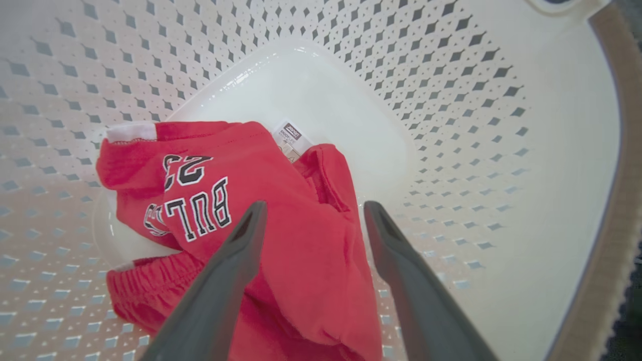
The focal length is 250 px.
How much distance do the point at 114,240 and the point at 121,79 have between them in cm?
12.8

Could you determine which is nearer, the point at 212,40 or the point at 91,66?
the point at 91,66

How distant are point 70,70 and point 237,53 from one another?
11.4 cm

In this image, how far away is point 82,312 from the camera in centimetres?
15.9

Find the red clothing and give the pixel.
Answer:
[301, 260]

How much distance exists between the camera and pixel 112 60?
0.139 m

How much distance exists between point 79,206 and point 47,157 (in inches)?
2.08

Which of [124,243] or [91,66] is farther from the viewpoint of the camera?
[124,243]

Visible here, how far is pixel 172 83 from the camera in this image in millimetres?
189

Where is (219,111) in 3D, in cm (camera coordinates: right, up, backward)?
(-9.1, 5.7, -21.9)

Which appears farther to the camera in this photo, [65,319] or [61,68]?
[65,319]

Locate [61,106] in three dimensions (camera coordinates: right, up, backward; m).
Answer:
(-0.148, 0.040, -0.131)

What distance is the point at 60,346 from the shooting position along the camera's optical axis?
133 millimetres

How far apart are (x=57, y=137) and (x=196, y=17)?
115mm

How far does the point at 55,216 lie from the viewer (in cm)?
16.3

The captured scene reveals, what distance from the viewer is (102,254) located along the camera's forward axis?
18.7 cm

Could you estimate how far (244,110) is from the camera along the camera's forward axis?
0.732 feet

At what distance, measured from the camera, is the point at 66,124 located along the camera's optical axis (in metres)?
0.141
